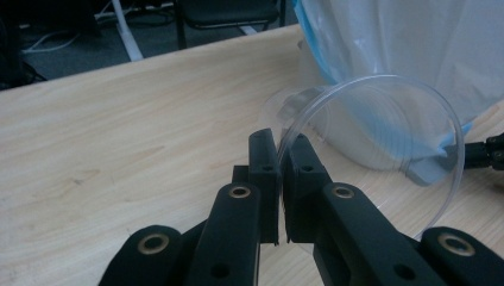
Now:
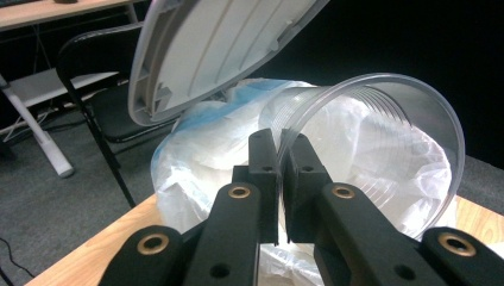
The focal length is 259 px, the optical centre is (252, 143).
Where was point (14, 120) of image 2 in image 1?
[104, 6]
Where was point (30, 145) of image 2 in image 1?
[112, 34]
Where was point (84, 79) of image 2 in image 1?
out of view
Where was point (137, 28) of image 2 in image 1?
out of view
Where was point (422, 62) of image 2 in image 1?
out of view
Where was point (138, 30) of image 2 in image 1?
out of view
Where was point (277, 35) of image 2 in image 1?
out of view
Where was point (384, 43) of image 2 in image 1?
out of view
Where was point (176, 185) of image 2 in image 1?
out of view
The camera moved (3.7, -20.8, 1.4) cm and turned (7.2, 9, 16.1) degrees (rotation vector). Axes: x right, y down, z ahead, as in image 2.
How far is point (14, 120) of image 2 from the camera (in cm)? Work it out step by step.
Match in image 1: (104, 6)
Lens distortion: small
With the camera's turn undone = (104, 6) rotated by (-7.2, -9, -16.1) degrees = (22, 86)
Disparity in y = 86 - 120 = -34 px
Pixels from centre = 86 - 143 = -57 px
Depth = (focal length * move down - pixels from centre * move ahead) / disparity = (259 * (-20.8) - (-57) * 1.4) / (-34) = (-5387.2 - (-79.8)) / (-34) = -5307.4 / (-34) = 156.1 cm
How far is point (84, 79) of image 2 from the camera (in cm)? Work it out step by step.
Match in image 1: out of view, so can't triangulate
Estimated depth ≈ 155.3 cm
